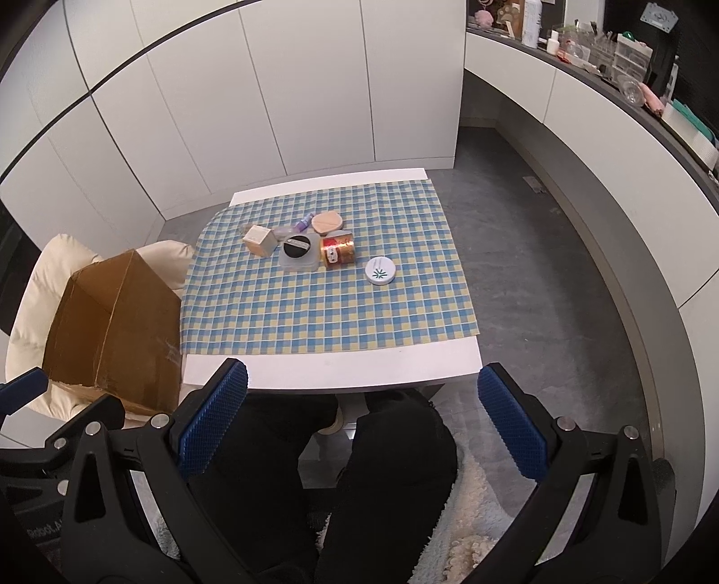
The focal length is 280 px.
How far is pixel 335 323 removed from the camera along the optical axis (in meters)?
0.48

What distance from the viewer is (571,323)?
2.852ft

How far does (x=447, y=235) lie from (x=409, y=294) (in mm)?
169

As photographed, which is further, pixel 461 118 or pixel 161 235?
pixel 461 118

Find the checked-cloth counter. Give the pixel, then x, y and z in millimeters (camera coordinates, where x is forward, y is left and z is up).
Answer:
(330, 311), at (493, 55, -49)

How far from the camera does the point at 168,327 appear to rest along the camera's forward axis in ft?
1.57

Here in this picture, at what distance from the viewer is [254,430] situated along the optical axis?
0.36 meters

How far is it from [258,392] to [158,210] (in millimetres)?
1593

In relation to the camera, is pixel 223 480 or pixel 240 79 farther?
pixel 240 79

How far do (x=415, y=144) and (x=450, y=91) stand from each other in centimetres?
34.4

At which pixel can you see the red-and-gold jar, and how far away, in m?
(338,253), 0.506 m

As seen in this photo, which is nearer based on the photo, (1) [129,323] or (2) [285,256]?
(1) [129,323]

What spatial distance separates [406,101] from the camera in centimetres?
106.8

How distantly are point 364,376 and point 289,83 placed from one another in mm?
1174

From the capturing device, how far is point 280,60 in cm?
83.5

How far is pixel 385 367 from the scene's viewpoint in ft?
1.41

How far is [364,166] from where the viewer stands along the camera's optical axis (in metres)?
1.37

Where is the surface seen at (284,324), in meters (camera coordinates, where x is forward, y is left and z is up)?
(0.487, 0.138, -0.074)

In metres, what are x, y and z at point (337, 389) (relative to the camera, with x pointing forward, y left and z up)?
(0.425, 0.038, -0.171)
